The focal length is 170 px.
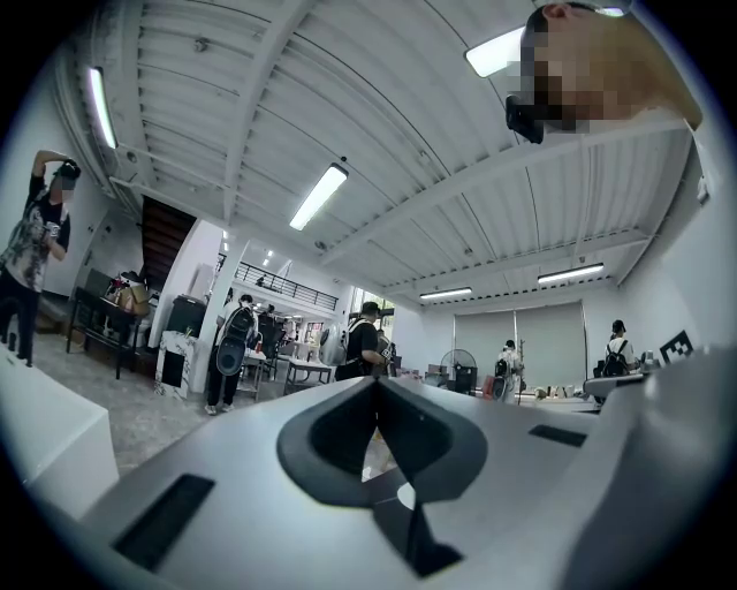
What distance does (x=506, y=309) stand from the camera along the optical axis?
3850 mm

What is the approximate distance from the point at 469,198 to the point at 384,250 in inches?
64.06

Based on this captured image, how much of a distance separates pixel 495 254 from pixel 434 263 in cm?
108.7

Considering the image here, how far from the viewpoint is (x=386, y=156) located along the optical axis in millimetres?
1414

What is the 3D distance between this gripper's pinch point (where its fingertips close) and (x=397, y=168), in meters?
1.953

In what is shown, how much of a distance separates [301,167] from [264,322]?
2621 mm

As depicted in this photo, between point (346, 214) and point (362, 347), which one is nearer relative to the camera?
point (362, 347)

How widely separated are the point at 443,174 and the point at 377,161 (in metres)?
0.684

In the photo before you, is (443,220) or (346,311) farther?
(346,311)

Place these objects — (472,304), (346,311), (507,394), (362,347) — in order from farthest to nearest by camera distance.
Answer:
(346,311) > (472,304) > (507,394) > (362,347)

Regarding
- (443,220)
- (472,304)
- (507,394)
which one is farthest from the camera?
(472,304)

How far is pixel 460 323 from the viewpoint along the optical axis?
4692 mm

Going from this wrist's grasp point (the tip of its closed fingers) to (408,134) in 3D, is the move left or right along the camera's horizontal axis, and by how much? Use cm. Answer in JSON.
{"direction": "right", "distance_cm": 30.3}

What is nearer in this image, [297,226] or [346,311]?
[297,226]

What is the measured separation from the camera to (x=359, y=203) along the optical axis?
80.85 inches

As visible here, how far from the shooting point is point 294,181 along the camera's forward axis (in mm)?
1792

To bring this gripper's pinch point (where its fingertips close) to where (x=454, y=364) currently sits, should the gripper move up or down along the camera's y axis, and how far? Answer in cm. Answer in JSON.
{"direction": "down", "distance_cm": 163.1}

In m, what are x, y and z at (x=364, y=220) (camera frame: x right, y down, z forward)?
(-0.111, -1.032, 2.357)

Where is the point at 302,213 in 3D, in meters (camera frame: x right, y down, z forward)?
(-0.832, -0.946, 1.879)

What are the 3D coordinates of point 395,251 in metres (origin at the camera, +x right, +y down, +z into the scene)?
(0.408, -0.729, 2.985)

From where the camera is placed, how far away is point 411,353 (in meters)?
5.271

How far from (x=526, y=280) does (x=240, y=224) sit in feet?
18.883

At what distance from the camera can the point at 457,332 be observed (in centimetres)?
465.6

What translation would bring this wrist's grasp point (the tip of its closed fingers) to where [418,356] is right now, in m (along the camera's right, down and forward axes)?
(1.414, 1.900, 4.958)

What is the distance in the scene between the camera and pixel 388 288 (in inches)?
174.25

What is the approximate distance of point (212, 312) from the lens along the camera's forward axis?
6.879 feet

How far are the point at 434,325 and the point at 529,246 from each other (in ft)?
11.330
